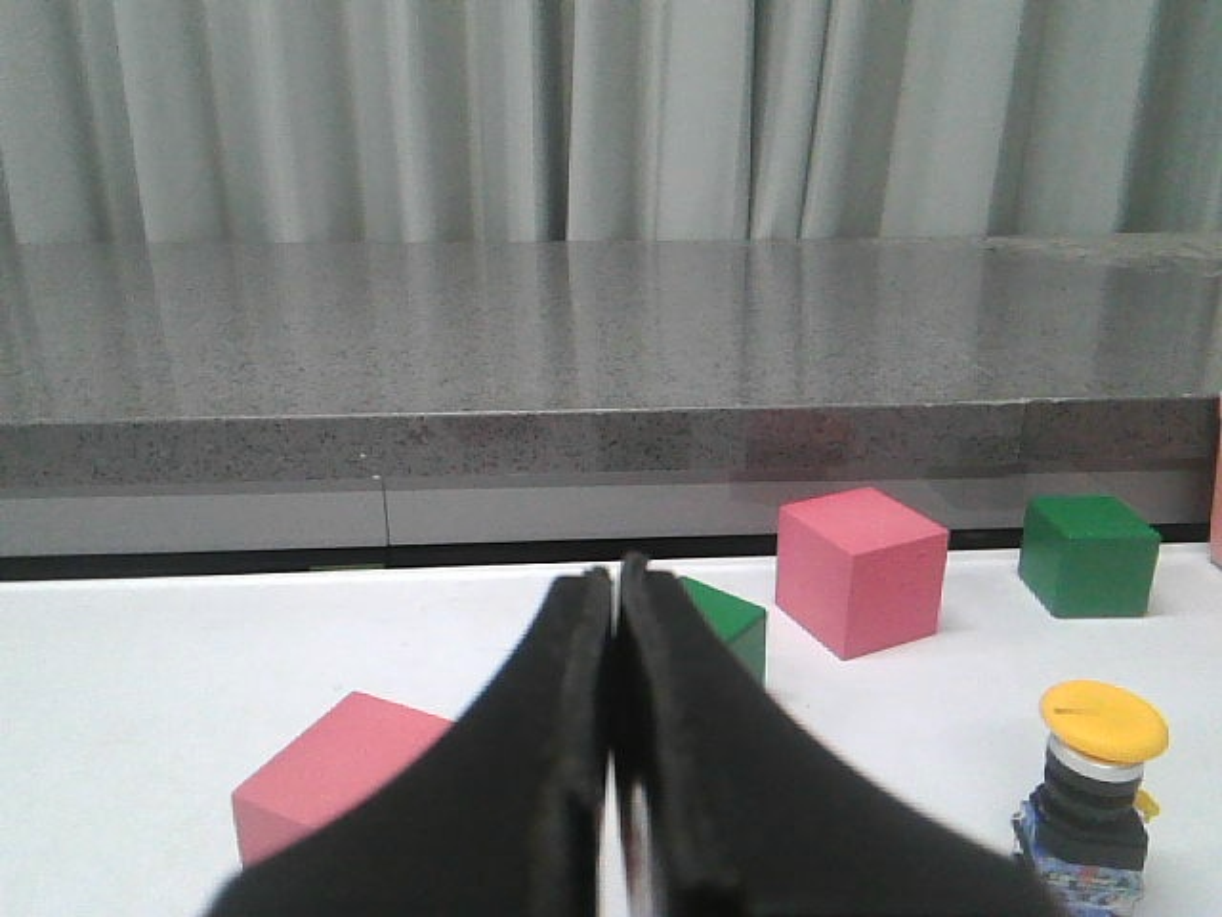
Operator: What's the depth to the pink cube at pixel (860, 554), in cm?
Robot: 44.5 cm
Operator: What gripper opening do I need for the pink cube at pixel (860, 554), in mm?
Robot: 81 mm
